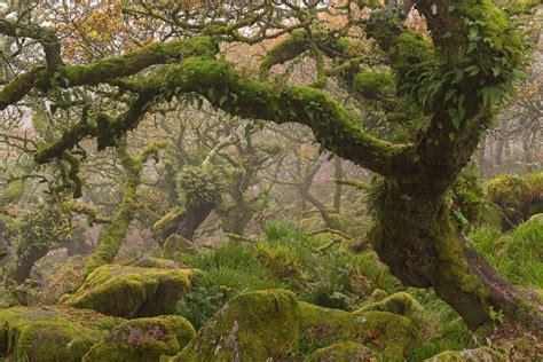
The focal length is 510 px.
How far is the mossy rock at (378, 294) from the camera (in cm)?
899.2
